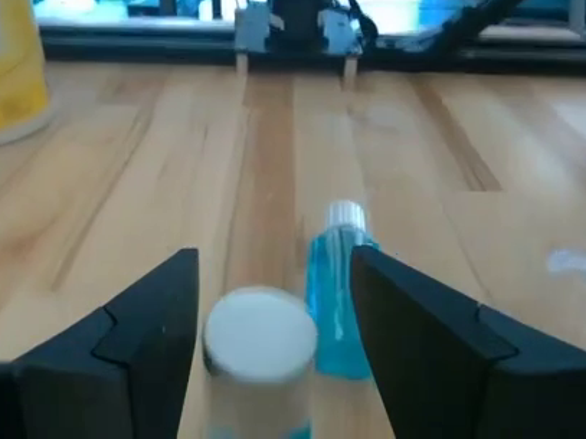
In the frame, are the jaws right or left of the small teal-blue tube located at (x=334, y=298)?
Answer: left
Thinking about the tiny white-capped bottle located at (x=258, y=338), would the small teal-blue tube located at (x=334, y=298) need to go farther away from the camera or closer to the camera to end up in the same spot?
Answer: closer
